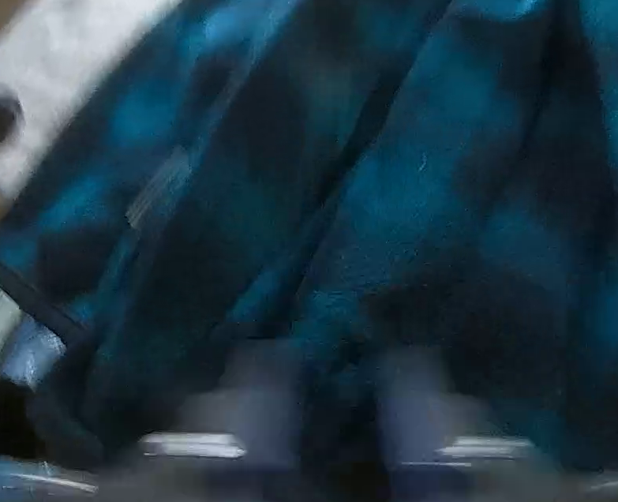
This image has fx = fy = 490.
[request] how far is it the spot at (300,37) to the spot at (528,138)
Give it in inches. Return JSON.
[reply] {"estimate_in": 3.6}
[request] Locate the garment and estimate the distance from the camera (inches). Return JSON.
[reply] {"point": [484, 89], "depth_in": 6.2}
